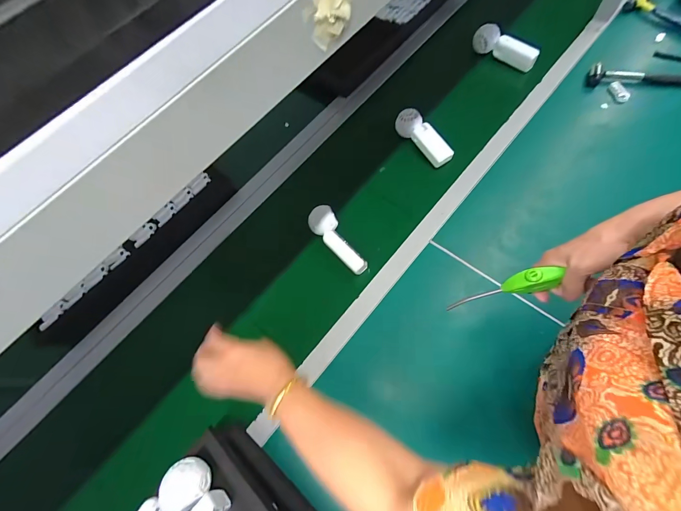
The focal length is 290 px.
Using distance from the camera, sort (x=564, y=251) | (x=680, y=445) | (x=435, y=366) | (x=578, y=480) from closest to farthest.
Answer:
(x=680, y=445) → (x=578, y=480) → (x=564, y=251) → (x=435, y=366)

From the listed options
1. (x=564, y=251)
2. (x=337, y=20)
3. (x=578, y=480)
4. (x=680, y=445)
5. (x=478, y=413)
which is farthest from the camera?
(x=478, y=413)

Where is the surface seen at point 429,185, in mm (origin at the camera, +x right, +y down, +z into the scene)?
(208, -162, 666)

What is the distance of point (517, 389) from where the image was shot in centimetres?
49.6

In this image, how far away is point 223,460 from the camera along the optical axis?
0.438 metres

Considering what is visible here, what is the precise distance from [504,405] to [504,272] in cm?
23.9

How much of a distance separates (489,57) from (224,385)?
0.998 metres

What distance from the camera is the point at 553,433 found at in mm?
182

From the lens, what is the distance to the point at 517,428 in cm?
46.4

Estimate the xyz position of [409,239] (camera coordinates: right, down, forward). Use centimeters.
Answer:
(14.7, -3.4, 61.2)

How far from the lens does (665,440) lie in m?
0.121

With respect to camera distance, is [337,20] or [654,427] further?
[337,20]

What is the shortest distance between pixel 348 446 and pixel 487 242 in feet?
1.587

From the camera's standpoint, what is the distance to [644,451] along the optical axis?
12.4 cm

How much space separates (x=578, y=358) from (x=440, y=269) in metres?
0.400

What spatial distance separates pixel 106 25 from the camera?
0.111m

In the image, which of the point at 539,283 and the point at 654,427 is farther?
the point at 539,283

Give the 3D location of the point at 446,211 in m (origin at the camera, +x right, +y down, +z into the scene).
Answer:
(0.232, -0.096, 0.627)

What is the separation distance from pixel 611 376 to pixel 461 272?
426mm

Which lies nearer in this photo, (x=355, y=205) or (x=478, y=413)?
(x=478, y=413)

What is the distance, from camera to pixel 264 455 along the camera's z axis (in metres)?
0.505

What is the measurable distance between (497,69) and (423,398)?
0.856 m

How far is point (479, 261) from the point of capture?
581 millimetres
